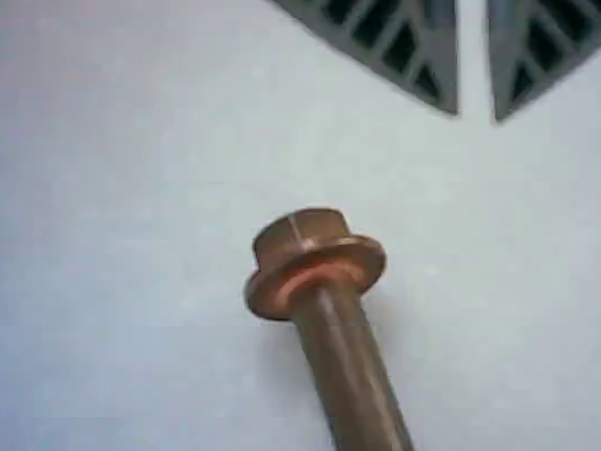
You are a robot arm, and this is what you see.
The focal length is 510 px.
[request] Estimate depth: the spot at (494,297). Tell me briefly.
[reply] 21.0cm or so.
[request] Identify the one closer to the camera: the spot at (432,416) or the spot at (53,130). Tell me briefly.
[reply] The spot at (53,130), I think.
[request] Which is closer to the camera if you compare the spot at (188,267) and the spot at (600,450)? Answer in a sentence.
[reply] Pretty sure it's the spot at (188,267).
[request] Say the depth of the spot at (89,32). Tell me briefly.
[reply] Roughly 17.1cm.
[request] what depth is the spot at (313,75) at
Answer in a sentence.
[reply] I'd estimate 17.4cm.
[request] dist the spot at (53,130) to the spot at (313,75)? Answer in a sentence.
[reply] My estimate is 9.6cm.
[request] How far do you reckon the spot at (600,450) is from the spot at (432,416)? Tell me briefly.
[reply] About 8.8cm.
